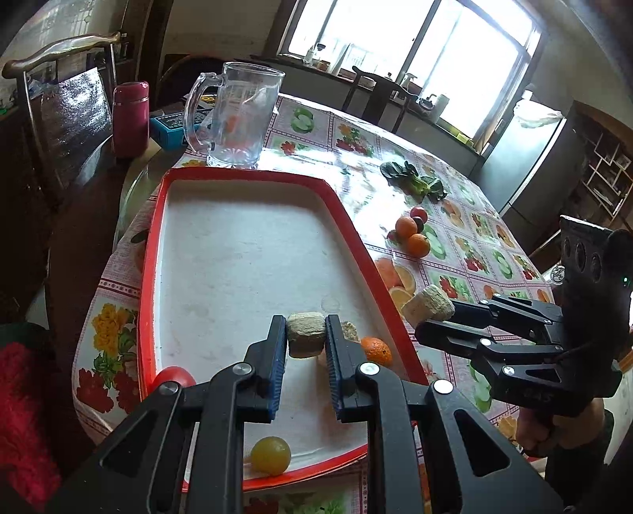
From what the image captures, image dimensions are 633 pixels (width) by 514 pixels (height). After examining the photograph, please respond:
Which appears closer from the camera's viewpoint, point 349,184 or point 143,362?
point 143,362

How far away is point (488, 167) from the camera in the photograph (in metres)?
1.42

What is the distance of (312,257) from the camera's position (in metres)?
0.26

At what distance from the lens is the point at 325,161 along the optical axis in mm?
416

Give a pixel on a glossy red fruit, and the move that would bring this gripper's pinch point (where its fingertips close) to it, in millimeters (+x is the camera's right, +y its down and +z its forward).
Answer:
[174,376], offset (-79, 36, -10)

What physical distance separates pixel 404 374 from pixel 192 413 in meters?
0.19

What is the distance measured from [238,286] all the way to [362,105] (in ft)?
5.18

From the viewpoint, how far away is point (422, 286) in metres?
0.29

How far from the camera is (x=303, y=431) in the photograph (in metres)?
0.14

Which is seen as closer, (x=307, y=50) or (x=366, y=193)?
(x=366, y=193)

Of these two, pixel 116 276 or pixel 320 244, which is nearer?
pixel 116 276

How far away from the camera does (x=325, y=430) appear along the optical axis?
0.488 ft

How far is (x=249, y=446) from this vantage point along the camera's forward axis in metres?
0.13

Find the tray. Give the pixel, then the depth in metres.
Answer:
(237, 253), 0.229 metres

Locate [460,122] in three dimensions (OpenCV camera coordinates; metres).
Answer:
(1.246, -1.090, 1.419)

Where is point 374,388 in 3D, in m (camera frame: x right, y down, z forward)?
(0.023, 0.043, 0.070)

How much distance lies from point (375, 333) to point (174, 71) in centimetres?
193.0

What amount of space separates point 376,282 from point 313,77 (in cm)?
159.1

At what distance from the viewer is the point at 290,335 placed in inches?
4.38
